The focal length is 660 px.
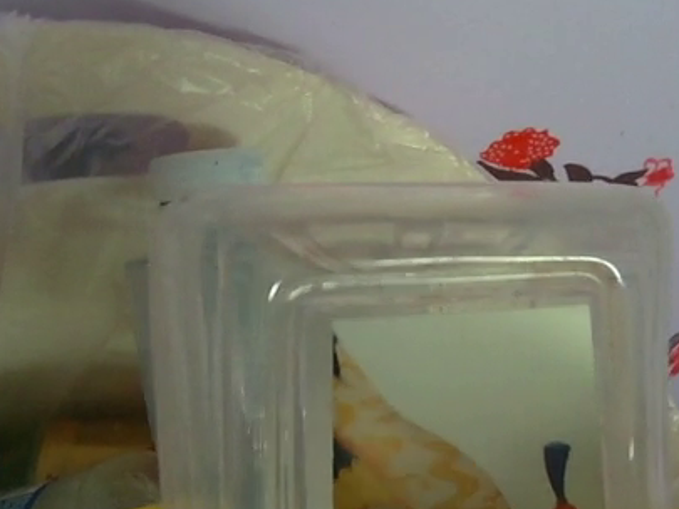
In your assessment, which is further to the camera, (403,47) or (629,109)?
(629,109)

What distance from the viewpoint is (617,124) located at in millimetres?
269

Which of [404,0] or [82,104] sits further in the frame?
[404,0]

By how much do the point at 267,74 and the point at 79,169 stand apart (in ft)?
0.191

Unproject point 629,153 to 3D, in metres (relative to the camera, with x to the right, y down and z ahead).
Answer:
(0.129, -0.045, 0.285)

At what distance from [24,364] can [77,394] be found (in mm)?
40

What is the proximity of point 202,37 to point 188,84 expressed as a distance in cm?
2.2

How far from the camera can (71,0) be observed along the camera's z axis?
19.3 cm

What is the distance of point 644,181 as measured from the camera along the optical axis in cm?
30.4

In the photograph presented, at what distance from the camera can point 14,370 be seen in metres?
0.250

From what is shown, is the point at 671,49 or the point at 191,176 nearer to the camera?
the point at 191,176

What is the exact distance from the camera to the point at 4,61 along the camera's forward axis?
0.143 meters

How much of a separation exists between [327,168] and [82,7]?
0.083 meters

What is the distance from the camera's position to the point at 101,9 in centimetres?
19.6

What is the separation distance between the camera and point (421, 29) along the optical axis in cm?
21.9

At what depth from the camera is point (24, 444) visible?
286mm

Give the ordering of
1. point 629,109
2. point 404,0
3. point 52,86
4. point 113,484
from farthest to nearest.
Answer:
point 629,109 → point 113,484 → point 404,0 → point 52,86

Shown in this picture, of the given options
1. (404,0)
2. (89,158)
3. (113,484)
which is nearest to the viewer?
(89,158)

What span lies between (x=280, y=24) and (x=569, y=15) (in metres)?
0.098

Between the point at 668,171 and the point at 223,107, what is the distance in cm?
21.6

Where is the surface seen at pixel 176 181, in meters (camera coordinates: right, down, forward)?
(-0.047, -0.021, 0.202)

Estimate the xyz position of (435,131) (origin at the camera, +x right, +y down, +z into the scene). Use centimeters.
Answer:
(3.7, -4.8, 25.6)

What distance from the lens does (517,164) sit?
27.9cm
